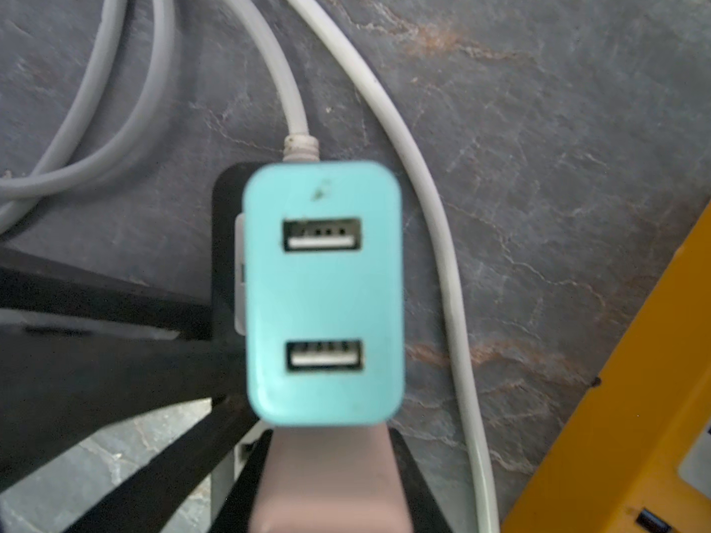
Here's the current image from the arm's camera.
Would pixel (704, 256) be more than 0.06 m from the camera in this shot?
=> Yep
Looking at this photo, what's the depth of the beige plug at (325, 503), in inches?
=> Looks like 2.2 in.
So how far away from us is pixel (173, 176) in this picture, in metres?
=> Somewhere near 0.124 m.
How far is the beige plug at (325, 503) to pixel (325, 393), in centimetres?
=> Estimated: 1.7 cm.
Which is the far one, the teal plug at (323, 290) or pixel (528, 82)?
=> Pixel (528, 82) is further.
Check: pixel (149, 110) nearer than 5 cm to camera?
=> Nope
